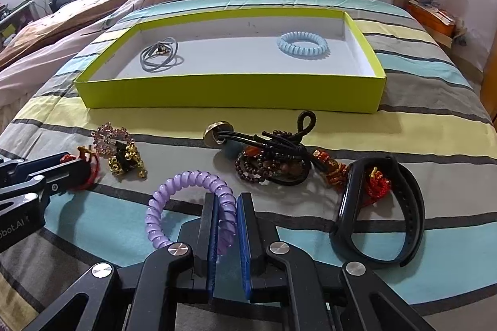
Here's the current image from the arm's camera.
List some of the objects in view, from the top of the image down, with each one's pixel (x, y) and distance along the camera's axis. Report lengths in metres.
light blue spiral hair tie: [286, 43]; 0.238 m
green shallow box: [232, 57]; 0.249 m
gold hair claw clip: [118, 146]; 0.174 m
black hair tie: [276, 146]; 0.138 m

